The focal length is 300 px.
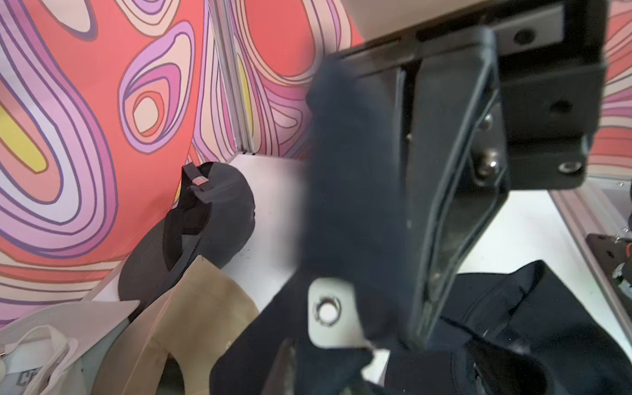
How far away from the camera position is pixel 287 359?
0.078m

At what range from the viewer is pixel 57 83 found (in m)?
0.412

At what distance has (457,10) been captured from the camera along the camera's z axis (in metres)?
0.102

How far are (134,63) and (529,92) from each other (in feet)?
1.987

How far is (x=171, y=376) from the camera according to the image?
32.2 centimetres

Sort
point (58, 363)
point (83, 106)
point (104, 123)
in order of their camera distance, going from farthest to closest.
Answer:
point (104, 123)
point (83, 106)
point (58, 363)

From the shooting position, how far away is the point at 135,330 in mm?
346

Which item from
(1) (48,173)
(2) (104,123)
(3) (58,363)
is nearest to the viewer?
(3) (58,363)

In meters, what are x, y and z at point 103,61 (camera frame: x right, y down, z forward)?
(-0.340, -0.203, 0.468)

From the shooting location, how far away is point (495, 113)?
0.313 feet

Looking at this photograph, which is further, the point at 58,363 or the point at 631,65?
the point at 631,65

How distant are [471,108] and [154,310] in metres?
0.371

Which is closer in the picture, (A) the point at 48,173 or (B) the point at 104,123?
(A) the point at 48,173

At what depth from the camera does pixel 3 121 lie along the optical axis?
0.362 meters

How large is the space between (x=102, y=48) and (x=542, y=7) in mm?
576

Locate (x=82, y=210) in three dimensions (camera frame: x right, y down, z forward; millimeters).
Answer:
(-363, 18, 462)

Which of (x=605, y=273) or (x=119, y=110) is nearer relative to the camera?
(x=605, y=273)

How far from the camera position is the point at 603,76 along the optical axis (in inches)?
3.58

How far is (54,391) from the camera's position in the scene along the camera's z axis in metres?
0.276

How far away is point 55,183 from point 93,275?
15.1 centimetres

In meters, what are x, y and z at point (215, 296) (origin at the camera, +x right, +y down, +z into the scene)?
(-0.116, 0.106, 0.350)

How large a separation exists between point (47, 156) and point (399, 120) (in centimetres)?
50.9

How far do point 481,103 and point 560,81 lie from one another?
0.029 meters
